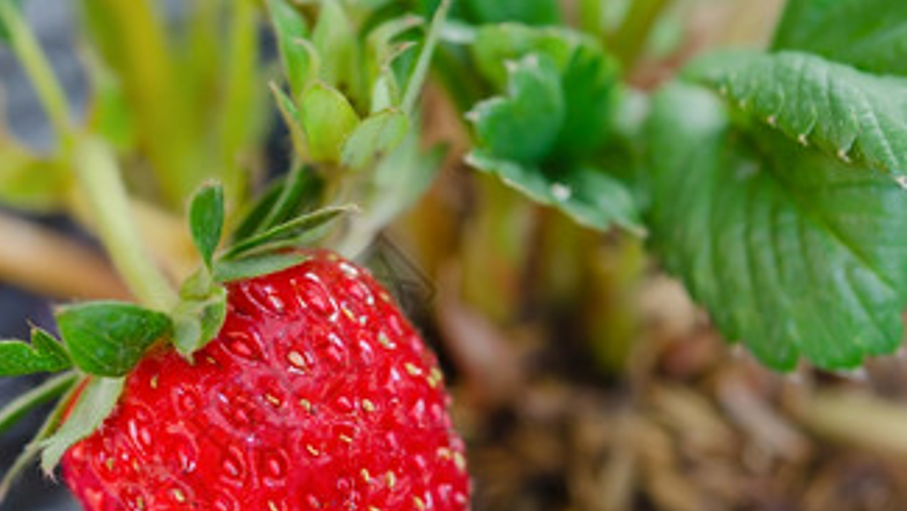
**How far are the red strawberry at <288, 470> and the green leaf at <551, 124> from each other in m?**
approx. 0.045 metres

